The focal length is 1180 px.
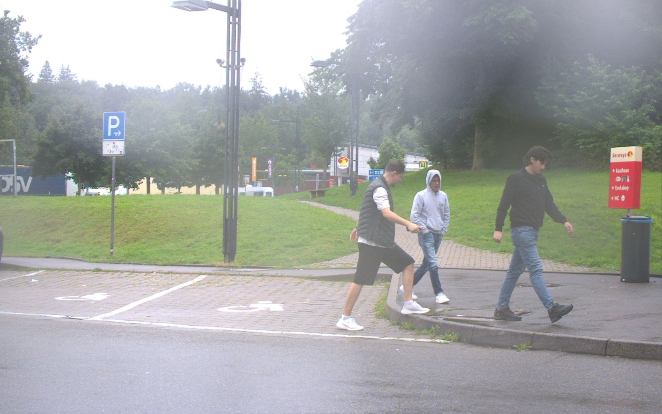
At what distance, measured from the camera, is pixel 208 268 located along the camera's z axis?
22422 mm

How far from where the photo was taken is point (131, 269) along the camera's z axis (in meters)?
22.3

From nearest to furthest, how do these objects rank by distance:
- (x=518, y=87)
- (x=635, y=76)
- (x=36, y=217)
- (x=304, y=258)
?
(x=304, y=258)
(x=36, y=217)
(x=635, y=76)
(x=518, y=87)

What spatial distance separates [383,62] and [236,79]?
23752 mm

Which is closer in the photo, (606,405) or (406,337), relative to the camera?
(606,405)

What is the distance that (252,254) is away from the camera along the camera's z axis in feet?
80.0

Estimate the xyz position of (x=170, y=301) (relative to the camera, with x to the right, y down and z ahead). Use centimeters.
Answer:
(-224, 139, 1673)

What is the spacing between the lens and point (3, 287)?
64.4ft

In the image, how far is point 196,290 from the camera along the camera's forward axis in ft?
60.0

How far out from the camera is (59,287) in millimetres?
19471

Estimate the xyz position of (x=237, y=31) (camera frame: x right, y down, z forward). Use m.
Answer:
(-1.78, -3.33, 23.10)

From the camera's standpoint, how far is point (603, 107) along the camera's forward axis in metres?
40.6

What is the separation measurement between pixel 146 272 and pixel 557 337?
1193cm

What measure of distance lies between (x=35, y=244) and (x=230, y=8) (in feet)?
31.1

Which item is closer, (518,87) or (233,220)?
(233,220)

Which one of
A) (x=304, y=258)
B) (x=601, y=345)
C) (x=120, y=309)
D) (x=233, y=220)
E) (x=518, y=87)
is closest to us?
(x=601, y=345)

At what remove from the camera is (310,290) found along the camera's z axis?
18157 millimetres

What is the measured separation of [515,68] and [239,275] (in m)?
31.7

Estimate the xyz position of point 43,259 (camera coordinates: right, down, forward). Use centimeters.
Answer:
(-595, 117, 2462)

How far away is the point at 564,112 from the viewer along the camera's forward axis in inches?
1699

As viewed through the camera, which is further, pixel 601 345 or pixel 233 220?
pixel 233 220

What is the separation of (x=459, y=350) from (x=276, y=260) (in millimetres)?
11769

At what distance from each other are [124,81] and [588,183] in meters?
17.0
